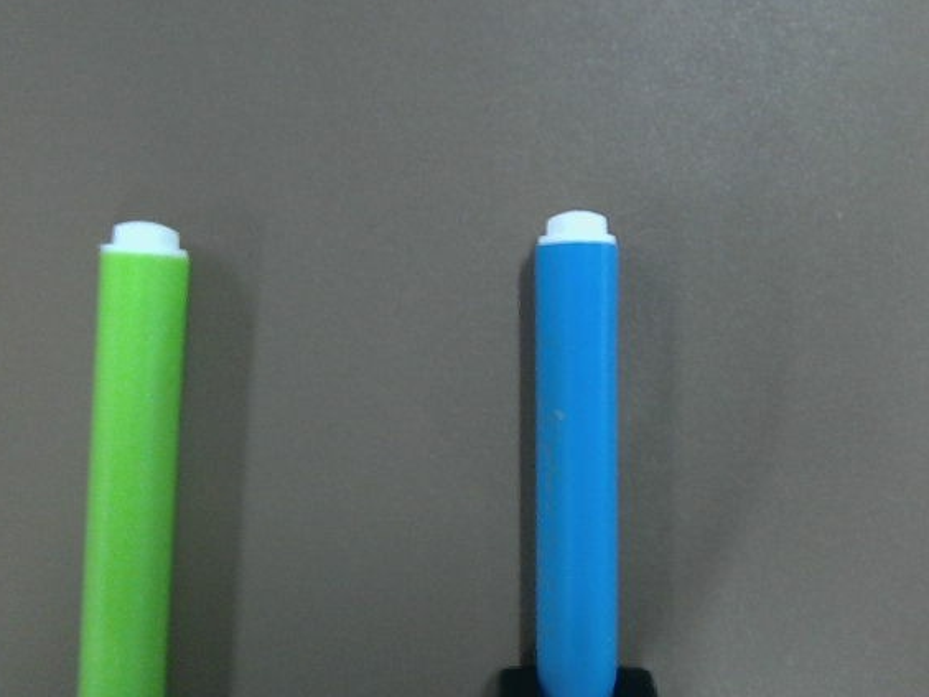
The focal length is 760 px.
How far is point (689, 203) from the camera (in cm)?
15.5
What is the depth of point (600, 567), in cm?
14.1
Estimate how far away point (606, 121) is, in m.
0.155
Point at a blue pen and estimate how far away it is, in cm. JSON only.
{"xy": [577, 256], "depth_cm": 14.2}
